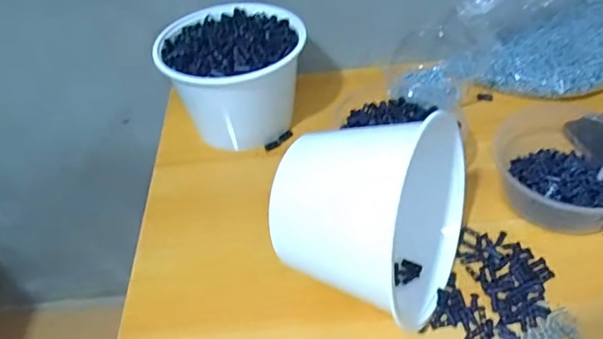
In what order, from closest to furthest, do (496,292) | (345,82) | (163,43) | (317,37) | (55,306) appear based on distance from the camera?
1. (496,292)
2. (163,43)
3. (345,82)
4. (317,37)
5. (55,306)

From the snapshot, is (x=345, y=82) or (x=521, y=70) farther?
(x=345, y=82)

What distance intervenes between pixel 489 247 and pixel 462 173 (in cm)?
8.0

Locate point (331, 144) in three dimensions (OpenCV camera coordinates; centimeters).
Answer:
(2.4, -2.0, 41.5)

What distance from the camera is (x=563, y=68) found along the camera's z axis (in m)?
0.622

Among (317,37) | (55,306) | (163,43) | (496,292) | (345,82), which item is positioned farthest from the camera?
(55,306)

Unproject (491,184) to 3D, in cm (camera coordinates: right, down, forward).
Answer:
(19.8, 1.6, 53.6)

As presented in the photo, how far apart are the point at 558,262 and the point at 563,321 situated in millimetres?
60

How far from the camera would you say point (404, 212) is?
0.458 meters

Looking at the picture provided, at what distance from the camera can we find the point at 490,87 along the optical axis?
649mm

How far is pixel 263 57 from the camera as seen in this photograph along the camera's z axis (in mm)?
561

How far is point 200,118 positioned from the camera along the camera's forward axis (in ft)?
2.013

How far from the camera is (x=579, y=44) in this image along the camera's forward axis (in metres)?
0.632

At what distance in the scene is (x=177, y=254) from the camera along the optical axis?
1.685 ft

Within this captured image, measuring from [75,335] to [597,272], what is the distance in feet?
3.125

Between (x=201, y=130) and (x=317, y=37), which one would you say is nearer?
(x=201, y=130)

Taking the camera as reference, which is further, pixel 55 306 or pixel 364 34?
pixel 55 306

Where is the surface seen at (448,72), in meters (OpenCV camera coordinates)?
(0.191, -0.126, 0.671)

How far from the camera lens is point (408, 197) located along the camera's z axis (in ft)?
1.483

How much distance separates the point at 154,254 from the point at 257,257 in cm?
10.4

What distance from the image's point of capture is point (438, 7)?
2.817 feet

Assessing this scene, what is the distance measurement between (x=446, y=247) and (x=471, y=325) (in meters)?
0.073

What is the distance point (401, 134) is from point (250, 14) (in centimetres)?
30.7
